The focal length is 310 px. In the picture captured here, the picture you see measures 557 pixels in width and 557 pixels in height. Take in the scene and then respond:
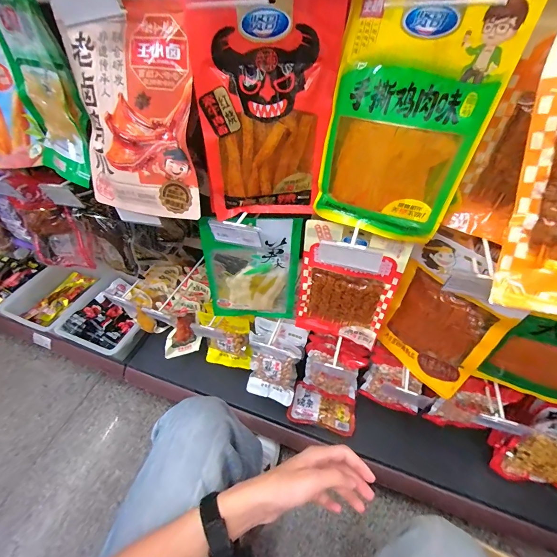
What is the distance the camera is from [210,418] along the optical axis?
0.431 metres

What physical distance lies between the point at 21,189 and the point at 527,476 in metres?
1.300

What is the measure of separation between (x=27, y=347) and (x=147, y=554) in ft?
4.073

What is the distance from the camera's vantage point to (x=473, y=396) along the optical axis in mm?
652

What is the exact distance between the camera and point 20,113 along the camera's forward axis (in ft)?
1.625

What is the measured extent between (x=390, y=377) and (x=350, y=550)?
1.440 ft

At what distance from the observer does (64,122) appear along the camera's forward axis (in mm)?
458

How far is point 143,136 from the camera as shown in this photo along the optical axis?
0.391 meters

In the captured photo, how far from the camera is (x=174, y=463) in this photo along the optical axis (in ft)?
1.300

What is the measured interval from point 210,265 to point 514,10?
1.607 feet

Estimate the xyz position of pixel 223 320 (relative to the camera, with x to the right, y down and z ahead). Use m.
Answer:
(-0.141, 0.104, 0.764)

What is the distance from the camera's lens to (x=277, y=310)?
2.210 feet

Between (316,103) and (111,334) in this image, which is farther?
(111,334)

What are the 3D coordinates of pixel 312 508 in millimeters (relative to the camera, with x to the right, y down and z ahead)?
(82, 582, 799)

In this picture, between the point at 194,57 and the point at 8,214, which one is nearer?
the point at 194,57

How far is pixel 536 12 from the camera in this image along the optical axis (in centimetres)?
26.9

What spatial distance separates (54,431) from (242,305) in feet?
2.737

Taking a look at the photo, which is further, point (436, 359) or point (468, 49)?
point (436, 359)

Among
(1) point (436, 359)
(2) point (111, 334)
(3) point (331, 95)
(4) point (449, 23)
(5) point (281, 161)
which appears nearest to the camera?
(4) point (449, 23)

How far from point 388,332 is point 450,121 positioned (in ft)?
1.371

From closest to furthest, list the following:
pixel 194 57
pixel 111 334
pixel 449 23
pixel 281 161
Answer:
pixel 449 23 < pixel 194 57 < pixel 281 161 < pixel 111 334

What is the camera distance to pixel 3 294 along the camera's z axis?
1.137m

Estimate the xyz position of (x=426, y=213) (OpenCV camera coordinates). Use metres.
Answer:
(0.187, -0.083, 0.402)
